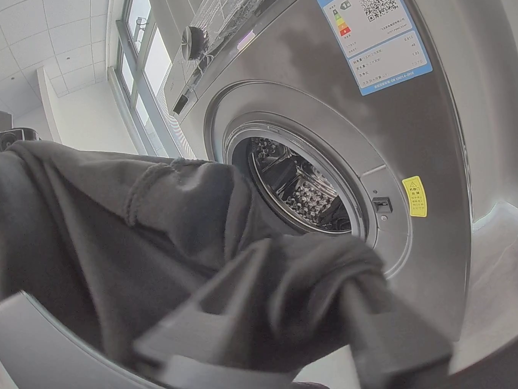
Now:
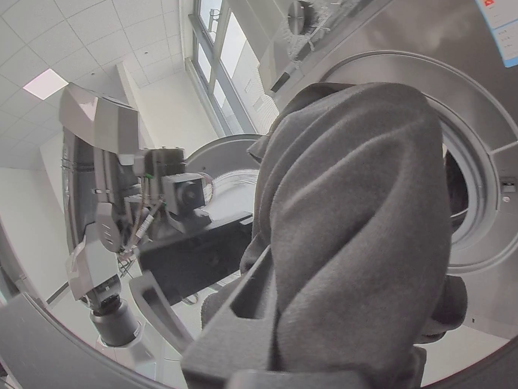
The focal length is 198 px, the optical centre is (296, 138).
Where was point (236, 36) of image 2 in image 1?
[161, 48]
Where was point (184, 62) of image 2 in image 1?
[107, 71]
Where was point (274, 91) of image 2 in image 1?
[177, 113]
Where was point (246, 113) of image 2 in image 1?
[168, 131]
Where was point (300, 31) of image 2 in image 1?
[190, 56]
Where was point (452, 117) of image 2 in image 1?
[323, 143]
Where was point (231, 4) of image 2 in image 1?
[155, 14]
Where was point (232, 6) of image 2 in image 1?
[156, 17]
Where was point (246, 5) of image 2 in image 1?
[170, 16]
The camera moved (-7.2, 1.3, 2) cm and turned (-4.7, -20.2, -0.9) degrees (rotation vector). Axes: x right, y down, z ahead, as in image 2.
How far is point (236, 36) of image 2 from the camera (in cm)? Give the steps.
In image 1: (161, 48)
Lens distortion: too large to triangulate
Depth by eye ≈ 197.0 cm
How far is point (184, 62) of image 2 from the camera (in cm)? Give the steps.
In image 1: (107, 71)
Lens distortion: too large to triangulate
Depth by eye ≈ 368.1 cm
